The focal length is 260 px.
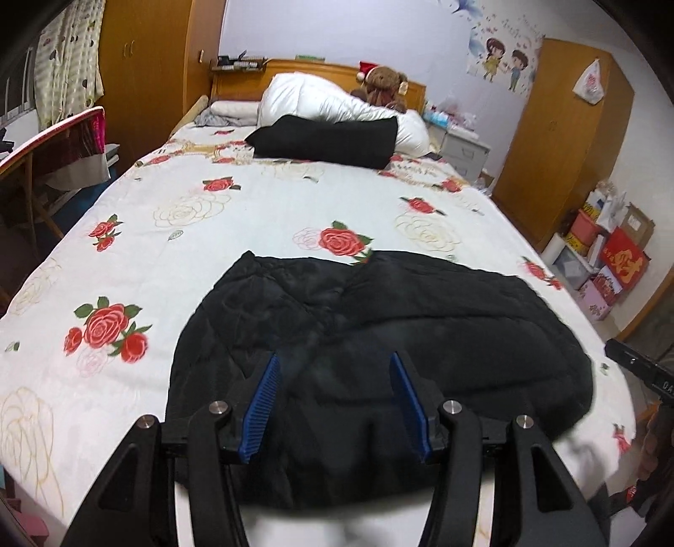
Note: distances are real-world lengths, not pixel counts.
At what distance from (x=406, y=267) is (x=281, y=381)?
0.586 feet

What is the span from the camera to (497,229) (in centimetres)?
73.2

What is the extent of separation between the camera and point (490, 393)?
158 millimetres

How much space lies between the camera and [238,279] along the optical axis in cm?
26.3

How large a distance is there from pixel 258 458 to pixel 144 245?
47.4cm

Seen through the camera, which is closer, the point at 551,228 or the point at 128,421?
the point at 128,421

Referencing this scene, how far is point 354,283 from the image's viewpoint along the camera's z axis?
262 mm

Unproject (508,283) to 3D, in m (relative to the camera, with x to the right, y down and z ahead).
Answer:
(0.257, -0.007, 0.316)

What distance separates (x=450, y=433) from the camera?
0.205ft

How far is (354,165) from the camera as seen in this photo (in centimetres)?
87.1

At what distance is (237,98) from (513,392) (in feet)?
5.892

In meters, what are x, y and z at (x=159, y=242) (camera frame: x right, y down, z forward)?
(-0.344, -0.090, 0.425)

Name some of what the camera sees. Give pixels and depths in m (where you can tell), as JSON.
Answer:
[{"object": "folded black garment", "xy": [329, 141], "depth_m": 0.817}, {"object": "white rose-print cover", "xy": [253, 202], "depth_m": 0.574}, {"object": "teddy bear", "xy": [383, 86], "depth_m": 1.196}, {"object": "table", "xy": [51, 139]}, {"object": "black quilted jacket", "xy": [379, 337], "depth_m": 0.196}, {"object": "white duvet", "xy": [337, 97], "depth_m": 0.974}]

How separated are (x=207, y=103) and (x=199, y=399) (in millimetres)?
1684

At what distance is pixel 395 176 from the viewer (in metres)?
0.880

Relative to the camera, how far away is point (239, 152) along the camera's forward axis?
847 mm

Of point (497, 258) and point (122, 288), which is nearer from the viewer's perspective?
point (122, 288)

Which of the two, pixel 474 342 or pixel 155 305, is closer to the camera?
pixel 474 342
